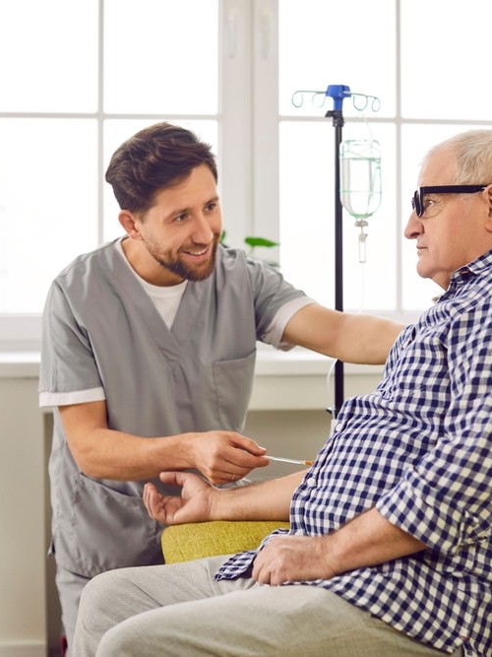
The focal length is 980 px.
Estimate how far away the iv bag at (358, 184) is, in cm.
253.7
